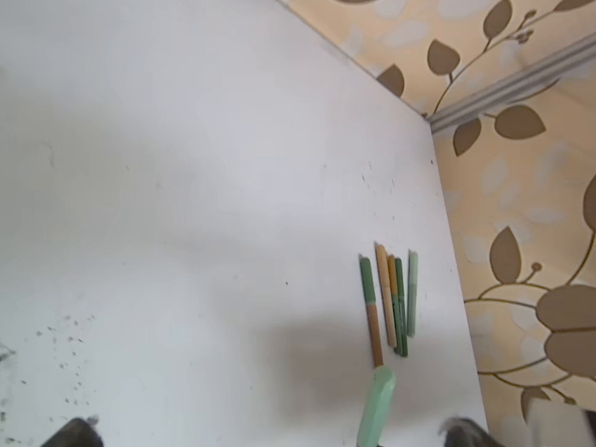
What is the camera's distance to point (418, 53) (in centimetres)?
71.2

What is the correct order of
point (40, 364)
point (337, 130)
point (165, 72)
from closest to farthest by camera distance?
point (40, 364) → point (165, 72) → point (337, 130)

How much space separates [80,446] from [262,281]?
0.949ft

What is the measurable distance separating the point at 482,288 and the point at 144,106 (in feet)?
2.483

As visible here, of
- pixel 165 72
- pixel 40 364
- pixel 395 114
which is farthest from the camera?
pixel 395 114

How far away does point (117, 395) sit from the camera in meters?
0.242

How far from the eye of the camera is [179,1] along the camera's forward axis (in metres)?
0.384

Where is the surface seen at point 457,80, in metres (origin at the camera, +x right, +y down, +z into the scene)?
(0.336, -0.283, 0.796)

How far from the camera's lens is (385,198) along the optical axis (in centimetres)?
61.8

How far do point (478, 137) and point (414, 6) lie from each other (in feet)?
1.204

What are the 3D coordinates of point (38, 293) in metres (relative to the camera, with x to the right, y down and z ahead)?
(-0.173, 0.043, 0.223)

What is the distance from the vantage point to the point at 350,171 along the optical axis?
21.75 inches

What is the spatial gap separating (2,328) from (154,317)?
3.87 inches

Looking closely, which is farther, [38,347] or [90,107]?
[90,107]

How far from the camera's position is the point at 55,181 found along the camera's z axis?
24.7 centimetres

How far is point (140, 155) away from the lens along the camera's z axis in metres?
0.304

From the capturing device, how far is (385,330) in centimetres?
51.7

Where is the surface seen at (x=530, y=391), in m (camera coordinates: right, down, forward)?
(0.445, 0.306, 0.712)

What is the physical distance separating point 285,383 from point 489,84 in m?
0.769

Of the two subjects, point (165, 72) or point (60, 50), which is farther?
point (165, 72)

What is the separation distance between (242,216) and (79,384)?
0.201 metres

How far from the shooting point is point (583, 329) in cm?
67.6

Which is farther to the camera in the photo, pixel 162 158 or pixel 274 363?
pixel 274 363
